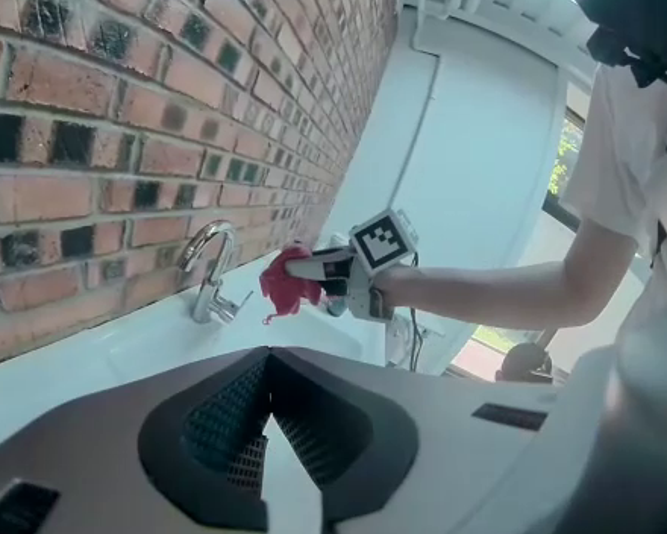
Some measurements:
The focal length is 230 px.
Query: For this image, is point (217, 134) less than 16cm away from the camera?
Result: Nope.
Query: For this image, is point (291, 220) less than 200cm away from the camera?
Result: Yep.
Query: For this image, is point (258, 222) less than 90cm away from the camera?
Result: Yep.
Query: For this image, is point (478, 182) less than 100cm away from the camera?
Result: Nope.
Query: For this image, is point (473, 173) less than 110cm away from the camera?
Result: Nope.
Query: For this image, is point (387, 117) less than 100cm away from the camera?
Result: Nope.
